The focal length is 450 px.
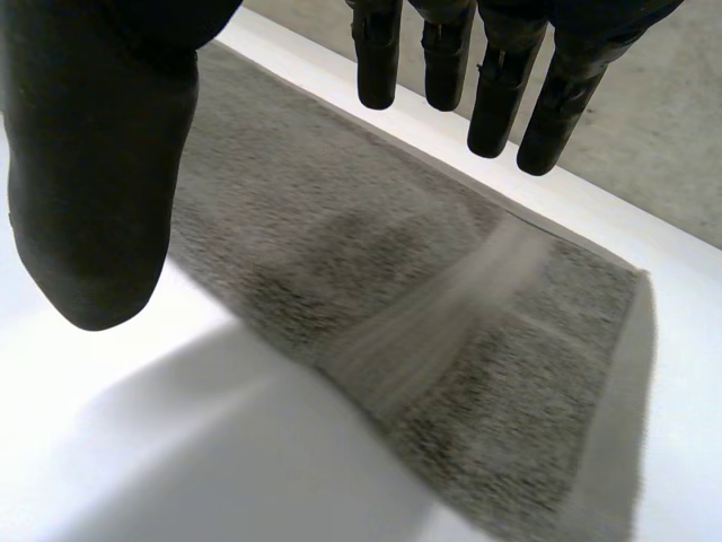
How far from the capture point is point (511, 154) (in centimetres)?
57.2

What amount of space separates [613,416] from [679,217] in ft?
1.307

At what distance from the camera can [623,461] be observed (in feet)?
0.861

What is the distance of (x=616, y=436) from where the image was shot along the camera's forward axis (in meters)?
0.276

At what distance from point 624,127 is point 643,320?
308 mm

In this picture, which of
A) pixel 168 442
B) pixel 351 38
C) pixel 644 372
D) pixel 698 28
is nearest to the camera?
pixel 168 442

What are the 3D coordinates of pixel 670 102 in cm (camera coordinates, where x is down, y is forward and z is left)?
(-19.7, 52.6, -37.5)

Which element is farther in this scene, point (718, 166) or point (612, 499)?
point (718, 166)

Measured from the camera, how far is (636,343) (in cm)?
34.5

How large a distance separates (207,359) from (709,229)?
0.610 meters

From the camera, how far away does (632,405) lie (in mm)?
296

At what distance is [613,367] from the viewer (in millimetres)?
321

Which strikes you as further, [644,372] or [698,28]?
[698,28]

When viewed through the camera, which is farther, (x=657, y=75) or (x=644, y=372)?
(x=657, y=75)

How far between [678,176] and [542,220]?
24.8 cm

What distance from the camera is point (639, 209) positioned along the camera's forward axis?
0.572 meters

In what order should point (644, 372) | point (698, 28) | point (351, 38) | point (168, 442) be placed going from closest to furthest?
point (168, 442) < point (644, 372) < point (698, 28) < point (351, 38)

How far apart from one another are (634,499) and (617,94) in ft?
1.616

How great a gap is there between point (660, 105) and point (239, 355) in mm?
572

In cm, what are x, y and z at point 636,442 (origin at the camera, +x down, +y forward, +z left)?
(10.9, 27.4, -17.4)

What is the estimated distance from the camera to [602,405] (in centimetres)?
29.2

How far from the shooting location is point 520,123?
619mm

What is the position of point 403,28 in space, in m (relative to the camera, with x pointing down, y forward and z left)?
(-0.357, 0.661, -0.069)
